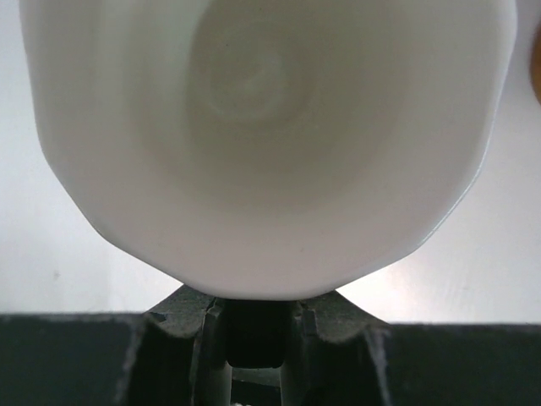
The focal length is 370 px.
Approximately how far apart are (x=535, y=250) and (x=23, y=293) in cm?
38.3

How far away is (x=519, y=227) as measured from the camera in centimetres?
24.9

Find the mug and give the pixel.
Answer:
(263, 127)

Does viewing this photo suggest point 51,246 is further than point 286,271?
Yes

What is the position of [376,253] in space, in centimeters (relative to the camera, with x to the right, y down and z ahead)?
(2.1, 1.0, 7.3)

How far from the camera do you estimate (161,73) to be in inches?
3.26

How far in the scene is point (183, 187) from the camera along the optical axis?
0.248 ft

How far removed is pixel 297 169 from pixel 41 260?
0.873 ft

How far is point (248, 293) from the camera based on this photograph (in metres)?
0.074

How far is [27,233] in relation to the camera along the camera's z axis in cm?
26.9

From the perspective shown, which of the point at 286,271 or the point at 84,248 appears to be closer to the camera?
the point at 286,271

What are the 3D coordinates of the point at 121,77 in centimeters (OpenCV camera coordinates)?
(-2.9, -2.4, 7.0)

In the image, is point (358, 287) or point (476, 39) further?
point (358, 287)

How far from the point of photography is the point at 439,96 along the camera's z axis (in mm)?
72

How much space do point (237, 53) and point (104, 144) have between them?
0.058 m

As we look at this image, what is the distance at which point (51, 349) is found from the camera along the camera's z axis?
1.22 inches

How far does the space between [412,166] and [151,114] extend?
0.055 m

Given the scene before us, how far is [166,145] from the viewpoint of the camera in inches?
3.10
